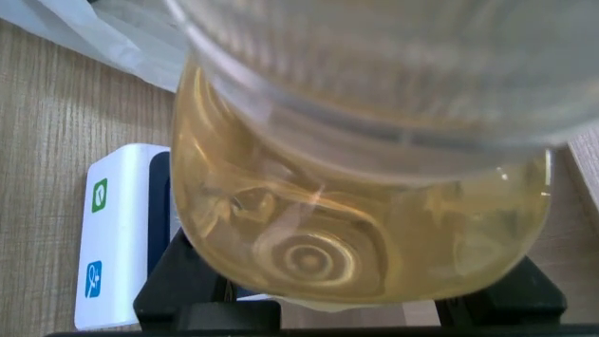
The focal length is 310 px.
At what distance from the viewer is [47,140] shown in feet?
0.585

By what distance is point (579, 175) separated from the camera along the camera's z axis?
219mm

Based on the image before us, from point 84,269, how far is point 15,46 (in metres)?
0.138

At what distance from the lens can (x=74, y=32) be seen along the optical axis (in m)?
0.185

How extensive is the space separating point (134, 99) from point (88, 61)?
3.6cm

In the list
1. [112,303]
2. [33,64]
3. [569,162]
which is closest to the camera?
[112,303]

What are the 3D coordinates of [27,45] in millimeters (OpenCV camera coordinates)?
(-166, -75, 186)

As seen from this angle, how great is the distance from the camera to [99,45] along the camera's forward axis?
0.186m

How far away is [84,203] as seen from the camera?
0.181 m

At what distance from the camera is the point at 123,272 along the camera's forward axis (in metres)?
0.143

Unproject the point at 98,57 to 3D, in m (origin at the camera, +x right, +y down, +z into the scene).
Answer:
(-0.133, -0.073, 0.202)

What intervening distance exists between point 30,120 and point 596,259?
0.370m

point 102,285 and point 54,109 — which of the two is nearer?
point 102,285

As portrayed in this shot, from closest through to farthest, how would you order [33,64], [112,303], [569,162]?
[112,303]
[33,64]
[569,162]

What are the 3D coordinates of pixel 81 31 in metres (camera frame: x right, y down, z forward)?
(-0.129, -0.081, 0.181)

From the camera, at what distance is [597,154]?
0.218 meters

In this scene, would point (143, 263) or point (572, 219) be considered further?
point (572, 219)

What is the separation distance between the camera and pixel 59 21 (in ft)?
0.589

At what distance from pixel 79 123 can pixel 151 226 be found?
9.6cm

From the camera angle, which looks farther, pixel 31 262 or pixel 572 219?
pixel 572 219

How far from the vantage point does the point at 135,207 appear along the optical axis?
0.505 feet

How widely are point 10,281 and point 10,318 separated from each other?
0.017 metres

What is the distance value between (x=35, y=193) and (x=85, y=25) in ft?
0.325
